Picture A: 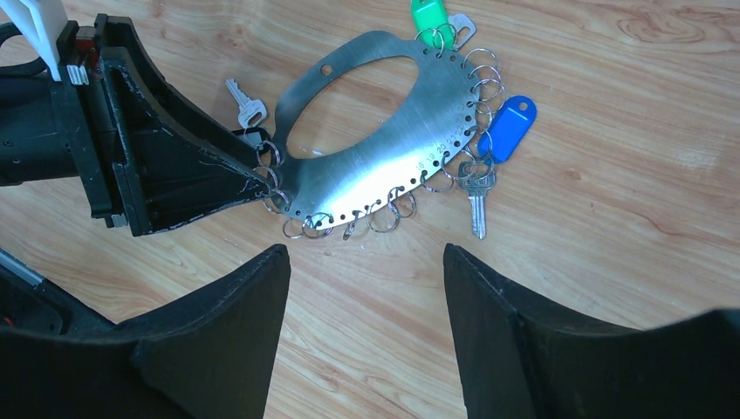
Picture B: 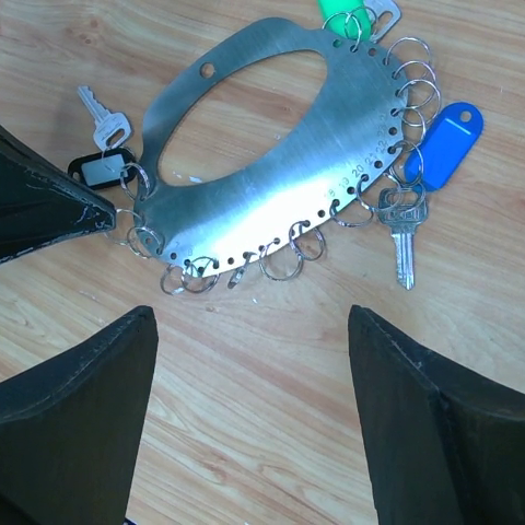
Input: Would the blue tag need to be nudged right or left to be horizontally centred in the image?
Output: left
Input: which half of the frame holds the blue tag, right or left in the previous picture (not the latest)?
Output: right
